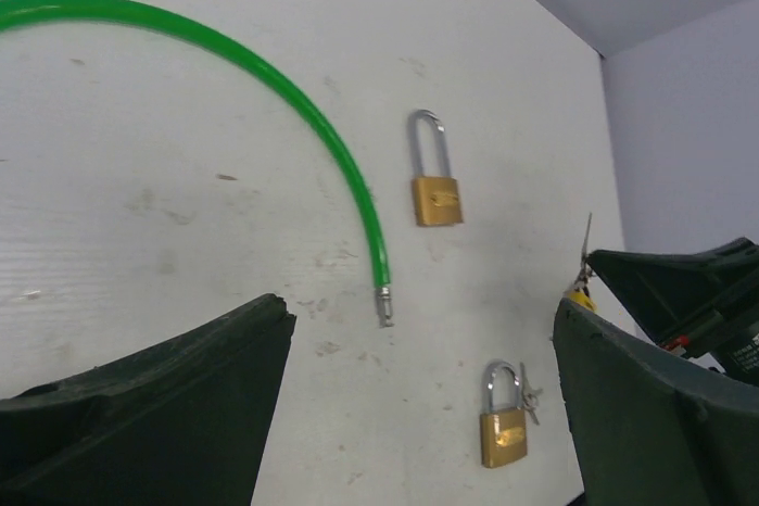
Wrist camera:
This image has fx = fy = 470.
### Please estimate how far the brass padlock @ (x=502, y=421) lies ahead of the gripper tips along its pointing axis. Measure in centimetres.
The brass padlock @ (x=502, y=421) is 8.5 cm ahead.

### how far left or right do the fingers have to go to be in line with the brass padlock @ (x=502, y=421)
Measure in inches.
2.9 in to the right, approximately.

